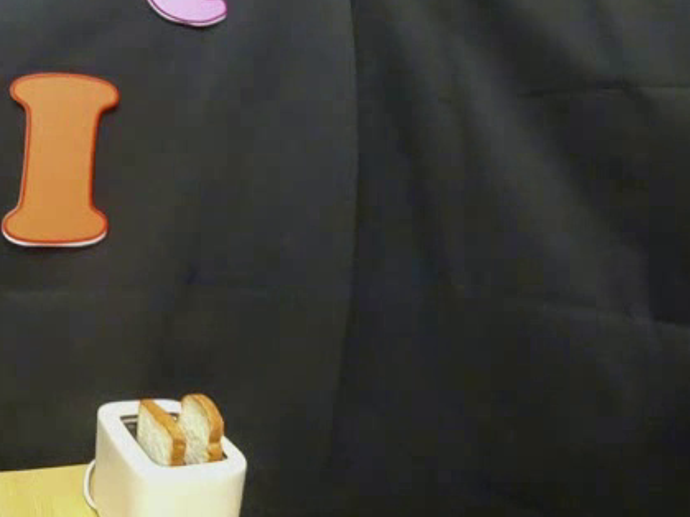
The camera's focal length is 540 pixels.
- Is distance camera to the surface at (270, 484) smaller than 1.4 m?
- yes
- Compare the surface at (300, 410) with the surface at (116, 382): which one is closer to the camera?
- That's the surface at (116, 382).
- Which is nearer to the camera, would you say: the surface at (335, 234) or the surface at (127, 122)?
- The nearer one is the surface at (127, 122).
- How far away from the viewer does the surface at (480, 272) sit in m?
- Approximately 0.831 m.
- How far apart, point to point, are the surface at (270, 484) and the surface at (175, 287) in m?
- Approximately 0.488 m.
- What's the depth of the surface at (175, 287) in this frame in m?
- The surface at (175, 287) sits about 0.800 m away.
